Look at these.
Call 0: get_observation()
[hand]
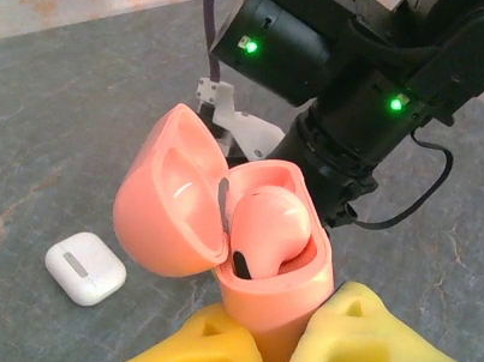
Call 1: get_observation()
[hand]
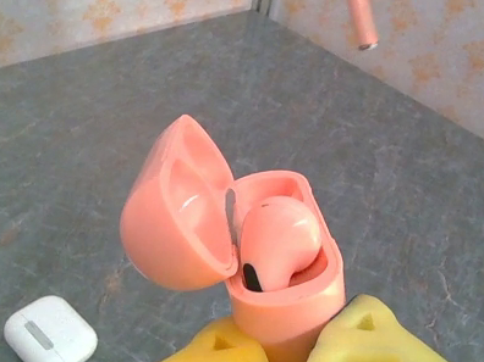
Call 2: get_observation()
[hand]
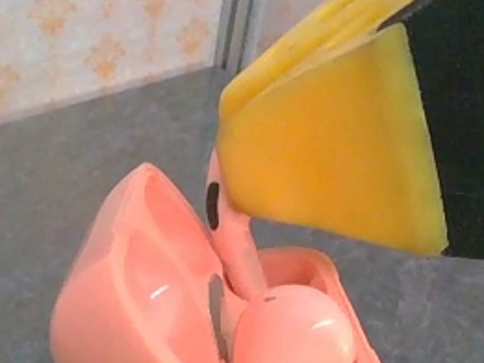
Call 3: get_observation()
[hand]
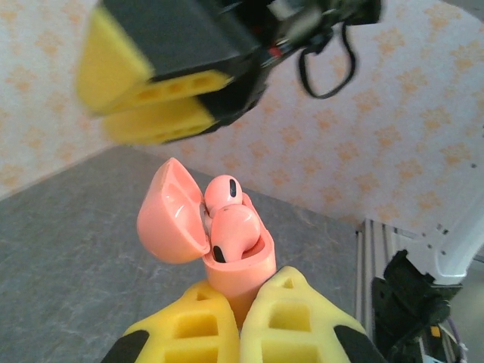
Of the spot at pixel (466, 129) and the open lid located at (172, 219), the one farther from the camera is the spot at pixel (466, 129).
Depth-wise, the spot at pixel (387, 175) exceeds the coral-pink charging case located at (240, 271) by sixty-two centimetres.
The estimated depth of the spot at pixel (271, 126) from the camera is seventy-five centimetres.
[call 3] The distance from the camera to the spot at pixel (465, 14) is fifty-three centimetres.
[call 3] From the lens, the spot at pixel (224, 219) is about nine centimetres away.
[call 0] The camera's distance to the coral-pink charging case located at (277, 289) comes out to eight centimetres.
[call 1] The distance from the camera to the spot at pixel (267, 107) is sixty-five centimetres.
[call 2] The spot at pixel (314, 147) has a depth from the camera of eleven centimetres.
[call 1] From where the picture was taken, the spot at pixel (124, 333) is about thirty-seven centimetres away.
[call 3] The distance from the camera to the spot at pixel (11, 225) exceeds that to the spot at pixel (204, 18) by forty-three centimetres.
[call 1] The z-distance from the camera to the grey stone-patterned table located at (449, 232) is fifty-two centimetres.
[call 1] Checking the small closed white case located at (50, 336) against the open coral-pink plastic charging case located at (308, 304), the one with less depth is the open coral-pink plastic charging case.
